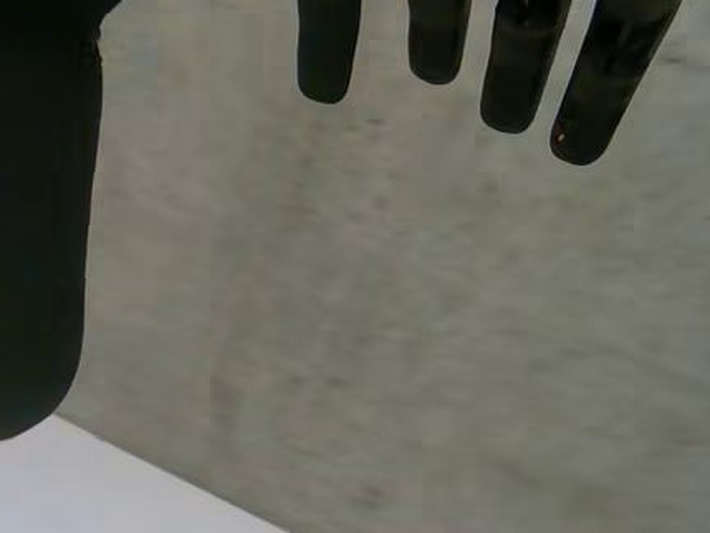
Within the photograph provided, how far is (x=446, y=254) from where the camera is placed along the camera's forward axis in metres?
0.643

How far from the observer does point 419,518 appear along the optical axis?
2.122ft

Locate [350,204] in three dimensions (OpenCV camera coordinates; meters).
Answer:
(-0.006, -0.062, 0.660)

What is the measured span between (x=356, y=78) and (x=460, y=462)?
0.392 m

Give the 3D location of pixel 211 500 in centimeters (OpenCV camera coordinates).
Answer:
(-15.2, 24.7, 66.7)

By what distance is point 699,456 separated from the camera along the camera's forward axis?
23.71 inches

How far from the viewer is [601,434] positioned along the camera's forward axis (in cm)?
61.7

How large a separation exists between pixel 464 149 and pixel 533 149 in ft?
0.209

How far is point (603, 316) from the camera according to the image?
2.024ft

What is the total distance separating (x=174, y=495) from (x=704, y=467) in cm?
50.5

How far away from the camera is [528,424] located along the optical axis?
62.9 centimetres

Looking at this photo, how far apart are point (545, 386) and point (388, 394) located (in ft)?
0.493

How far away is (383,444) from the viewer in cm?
65.4

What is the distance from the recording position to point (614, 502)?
61.5 centimetres

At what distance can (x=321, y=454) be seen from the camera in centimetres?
66.5

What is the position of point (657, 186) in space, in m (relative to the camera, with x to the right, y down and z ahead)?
(0.272, -0.072, 0.609)

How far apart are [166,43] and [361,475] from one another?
499 millimetres

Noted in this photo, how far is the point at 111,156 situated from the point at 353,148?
27.1 cm
